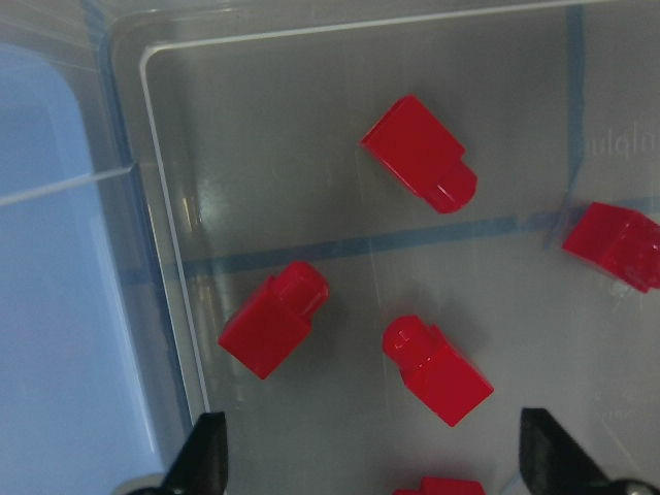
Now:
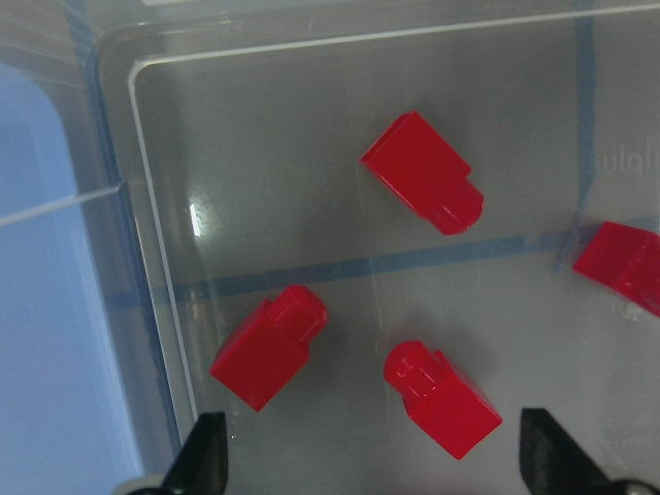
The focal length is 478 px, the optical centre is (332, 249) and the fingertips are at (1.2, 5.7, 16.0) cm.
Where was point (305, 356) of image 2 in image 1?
[308, 327]
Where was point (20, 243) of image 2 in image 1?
[37, 220]
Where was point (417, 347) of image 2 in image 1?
[413, 321]
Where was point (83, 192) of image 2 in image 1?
[97, 171]
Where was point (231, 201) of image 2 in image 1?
[238, 182]
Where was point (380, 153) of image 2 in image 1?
[378, 135]
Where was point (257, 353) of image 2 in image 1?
[262, 324]
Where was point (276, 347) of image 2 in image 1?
[281, 318]
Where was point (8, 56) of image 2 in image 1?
[27, 40]
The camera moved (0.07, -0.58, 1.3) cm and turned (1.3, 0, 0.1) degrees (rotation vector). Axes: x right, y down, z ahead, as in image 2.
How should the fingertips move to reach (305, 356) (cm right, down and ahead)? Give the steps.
In image 1: (308, 327)
Lens distortion: small
With the camera's turn undone = (308, 327) rotated by (-1.3, 0, -0.1) degrees = (308, 338)
Shift in y = 338 - 356 = -18 px
Pixels from centre = 338 - 249 = 89 px
Depth = (focal length × move down - pixels from centre × move ahead) / shift = (478 × (-0.58) - 89 × 1.3) / (-18) = (-277.24 - 115.7) / (-18) = -392.94 / (-18) = 21.8 cm
Right of the camera = (x - centre x) × depth / focal length = (305 - 332) × 21.8 / 478 = -1.2 cm
Down from the camera = (y - centre y) × depth / focal length = (356 - 249) × 21.8 / 478 = 4.9 cm
Offset = (right, down, depth) - fingertips = (-1.2, 4.9, 21.8) - (1.2, 5.7, 16.0) = (-2.4, -0.8, 5.8) cm
Is that point where the fingertips would close? no
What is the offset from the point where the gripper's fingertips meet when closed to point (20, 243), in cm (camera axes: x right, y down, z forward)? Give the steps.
In image 1: (37, 220)
Lens distortion: small
With the camera's turn undone = (37, 220) rotated by (-1.3, 0, -0.1) degrees = (37, 231)
Shift in x = 37 - 20 = 17 px
Pixels from centre = 37 - 332 = -295 px
Depth = (focal length × move right - pixels from centre × move ahead) / shift = (478 × 0.07 - (-295) × 1.3) / 17 = (33.46 - (-383.5)) / 17 = 416.96 / 17 = 24.5 cm
Right of the camera = (x - centre x) × depth / focal length = (20 - 332) × 24.5 / 478 = -16.0 cm
Down from the camera = (y - centre y) × depth / focal length = (243 - 249) × 24.5 / 478 = -0.3 cm
Offset = (right, down, depth) - fingertips = (-16.0, -0.3, 24.5) - (1.2, 5.7, 16.0) = (-17.2, -6.0, 8.5) cm
Is that point where the fingertips would close? no
